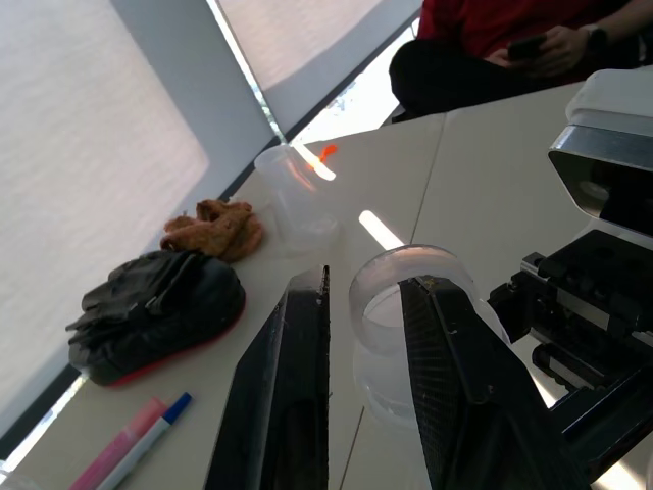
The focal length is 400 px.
Which is the far one, the person @ 478,26 or the pink-and-blue marker pen @ 128,449? -> person
How much extra distance from the camera does the point at 303,18 have compared with the point at 136,193? Use centimeters. -> 43.5
closer one? the point at 187,388 / the point at 540,297 -> point at 540,297
20 centimeters: is the point at 582,120 farther than that from the camera? -> nope
